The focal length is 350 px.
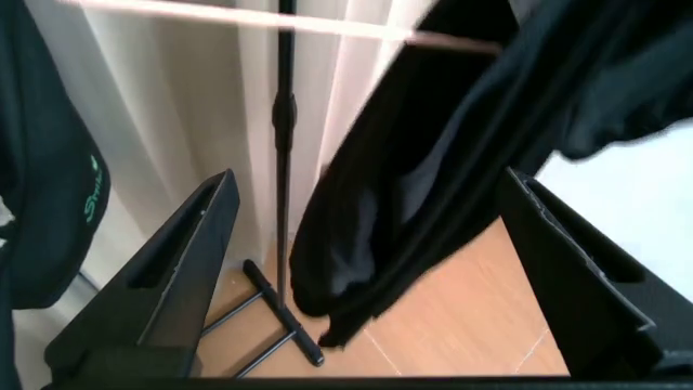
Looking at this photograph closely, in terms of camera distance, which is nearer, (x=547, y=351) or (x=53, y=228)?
(x=53, y=228)

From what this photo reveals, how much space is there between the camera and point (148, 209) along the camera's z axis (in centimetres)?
68.7

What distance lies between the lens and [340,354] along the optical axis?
3.512 ft

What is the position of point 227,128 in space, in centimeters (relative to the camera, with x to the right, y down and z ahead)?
(-22.1, -13.1, 67.7)

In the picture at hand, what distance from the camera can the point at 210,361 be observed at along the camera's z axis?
100.0cm

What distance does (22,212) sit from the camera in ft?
1.152

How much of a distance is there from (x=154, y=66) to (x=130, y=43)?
0.155 ft

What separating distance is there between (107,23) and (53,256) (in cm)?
29.6

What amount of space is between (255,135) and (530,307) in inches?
44.78

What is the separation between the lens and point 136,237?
0.742 metres

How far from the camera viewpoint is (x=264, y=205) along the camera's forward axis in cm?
95.1

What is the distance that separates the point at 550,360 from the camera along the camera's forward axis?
1138 mm

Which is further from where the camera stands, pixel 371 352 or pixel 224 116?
pixel 371 352

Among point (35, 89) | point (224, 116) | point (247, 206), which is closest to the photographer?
point (35, 89)

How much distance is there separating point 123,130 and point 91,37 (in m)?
0.144

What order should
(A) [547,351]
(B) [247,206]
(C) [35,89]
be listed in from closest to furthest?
(C) [35,89] < (B) [247,206] < (A) [547,351]

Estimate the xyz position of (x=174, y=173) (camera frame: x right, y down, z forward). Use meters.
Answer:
(-0.318, -0.042, 0.665)

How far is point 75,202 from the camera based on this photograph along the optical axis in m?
0.454

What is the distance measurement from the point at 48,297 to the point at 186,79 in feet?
1.186

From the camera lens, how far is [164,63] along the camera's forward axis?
51.4 centimetres

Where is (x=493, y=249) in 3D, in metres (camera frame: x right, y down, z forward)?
(0.604, 0.215, 1.398)

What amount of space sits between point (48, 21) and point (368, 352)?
105.4 cm

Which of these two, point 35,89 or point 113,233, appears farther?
point 113,233
